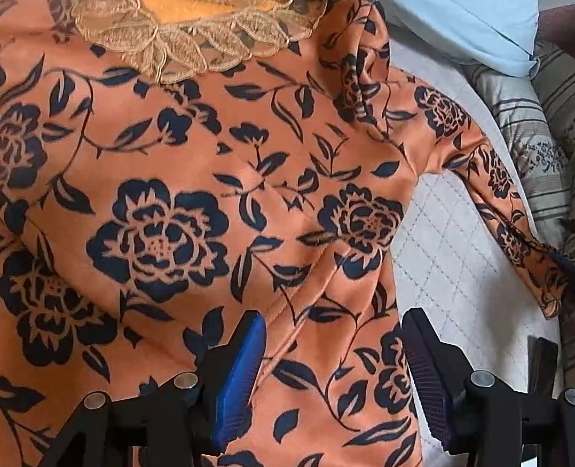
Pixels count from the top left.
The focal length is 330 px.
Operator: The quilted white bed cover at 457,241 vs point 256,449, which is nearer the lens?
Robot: point 256,449
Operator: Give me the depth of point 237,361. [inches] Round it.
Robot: roughly 4 in
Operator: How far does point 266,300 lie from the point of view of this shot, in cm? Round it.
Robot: roughly 19 cm
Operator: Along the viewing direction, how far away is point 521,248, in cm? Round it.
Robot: roughly 31 cm
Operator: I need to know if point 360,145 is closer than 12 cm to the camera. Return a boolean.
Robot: false
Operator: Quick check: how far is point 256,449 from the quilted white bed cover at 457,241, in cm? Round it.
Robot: roughly 26 cm
